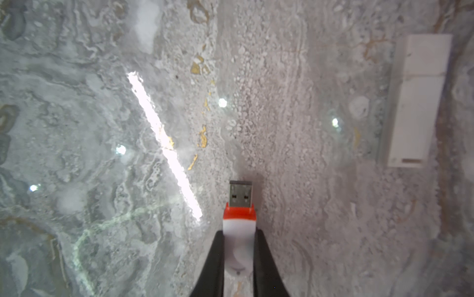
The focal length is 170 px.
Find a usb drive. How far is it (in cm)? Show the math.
Pixel: (239, 223)
Endpoints: (237, 275), (241, 181)
Apparent span = √((241 - 237)² + (275 - 181)²) = 94 px
Real span ≈ 4.8 cm
Distance = focal length · real span / apparent span = 170 · 4.8 / 94 = 8.7 cm
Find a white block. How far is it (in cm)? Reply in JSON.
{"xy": [422, 55], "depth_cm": 7.3}
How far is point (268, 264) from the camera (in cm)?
6.7
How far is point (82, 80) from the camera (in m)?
0.088
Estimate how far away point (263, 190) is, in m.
0.094
